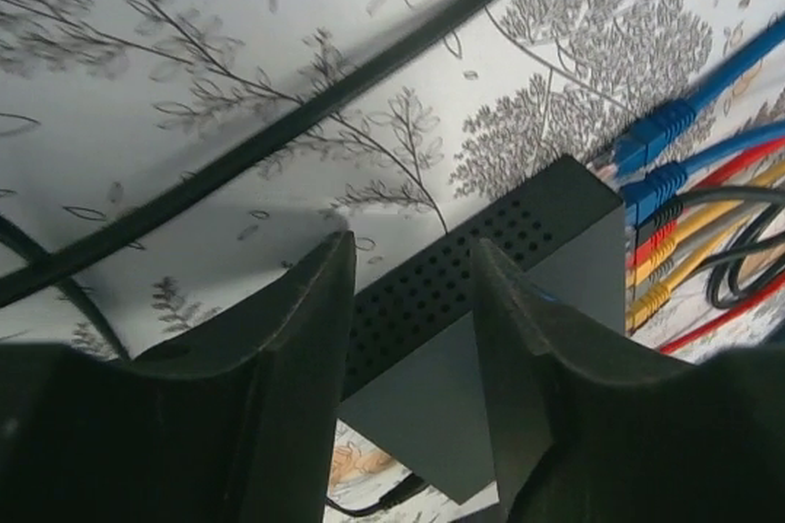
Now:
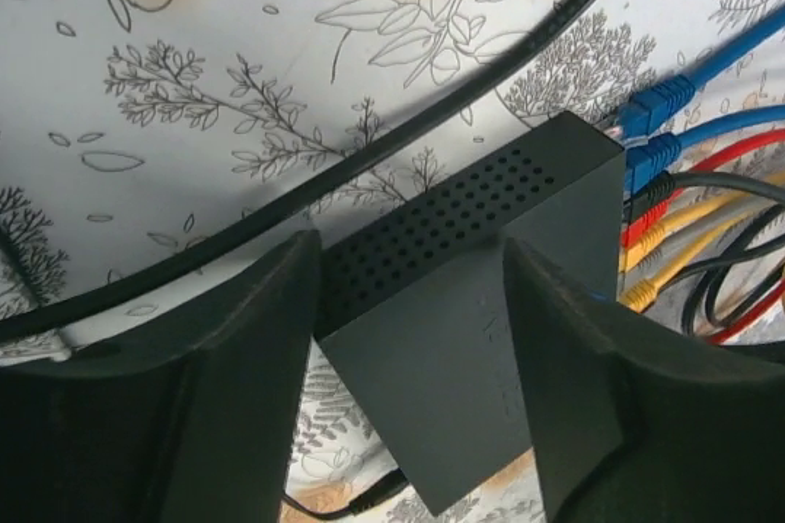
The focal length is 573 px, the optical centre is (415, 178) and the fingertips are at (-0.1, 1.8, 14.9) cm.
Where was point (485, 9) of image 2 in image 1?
out of view
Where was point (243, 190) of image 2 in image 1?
[177, 149]
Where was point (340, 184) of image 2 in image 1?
[298, 136]
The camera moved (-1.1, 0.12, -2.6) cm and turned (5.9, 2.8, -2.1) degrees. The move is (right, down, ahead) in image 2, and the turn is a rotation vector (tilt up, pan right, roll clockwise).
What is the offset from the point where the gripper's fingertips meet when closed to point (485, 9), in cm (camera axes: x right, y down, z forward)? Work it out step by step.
Match in image 1: out of view, so can't triangulate
Estimated depth ≈ 13.9 cm
Right of the camera = (x − centre x) × depth ÷ focal length = (485 − 415) × 13.9 ÷ 573 = 1.7 cm
Down from the camera = (y − centre y) × depth ÷ focal length = (9 − 178) × 13.9 ÷ 573 = -4.1 cm
Offset = (right, down, depth) − fingertips = (1.7, -4.1, 13.9) − (-0.1, 1.8, 14.9) = (1.8, -5.9, -1.0) cm
If I closed now, would that point be between the fingertips? no
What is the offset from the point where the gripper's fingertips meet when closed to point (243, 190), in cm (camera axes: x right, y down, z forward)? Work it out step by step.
Match in image 1: (177, 149)
Lens distortion: small
Corrected for the turn = (177, 149) rotated by (-5.9, -2.8, 2.1) degrees = (144, 199)
Shift in x = 144 − 243 = -99 px
Pixels from centre = 144 − 415 = -271 px
Depth = (focal length × move right − pixels from centre × move ahead) ÷ shift = (573 × (-1.1) − (-271) × (-2.6)) ÷ (-99) = (-630.3 − 704.6) ÷ (-99) = -1334.9 ÷ (-99) = 13.5 cm
Right of the camera = (x − centre x) × depth ÷ focal length = (243 − 415) × 13.5 ÷ 573 = -4.1 cm
Down from the camera = (y − centre y) × depth ÷ focal length = (190 − 178) × 13.5 ÷ 573 = 0.3 cm
Offset = (right, down, depth) − fingertips = (-4.1, 0.3, 13.5) − (-0.1, 1.8, 14.9) = (-4.0, -1.5, -1.4) cm
If I closed now, would that point be between the fingertips? no
